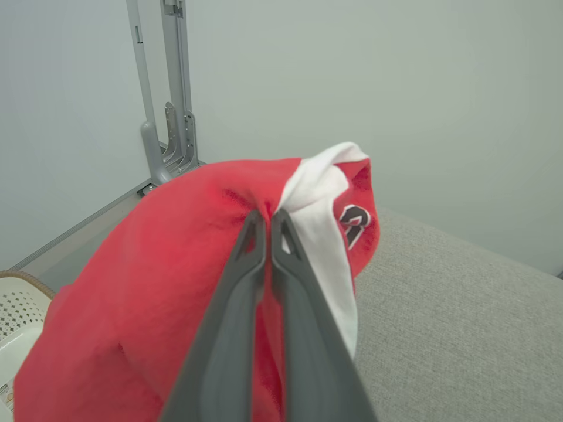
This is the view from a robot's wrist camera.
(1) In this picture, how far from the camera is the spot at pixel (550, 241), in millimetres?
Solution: Close to 579 millimetres.
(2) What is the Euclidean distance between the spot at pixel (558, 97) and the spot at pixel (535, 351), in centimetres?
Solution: Best guess: 41.5 centimetres.
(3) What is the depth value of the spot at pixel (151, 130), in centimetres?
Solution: The camera is 74.0 centimetres from the spot at pixel (151, 130).
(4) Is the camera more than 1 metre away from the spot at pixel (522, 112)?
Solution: No.
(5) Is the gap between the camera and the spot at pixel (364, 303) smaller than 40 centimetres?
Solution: Yes.
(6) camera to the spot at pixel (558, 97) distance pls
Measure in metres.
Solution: 0.457 metres or so.
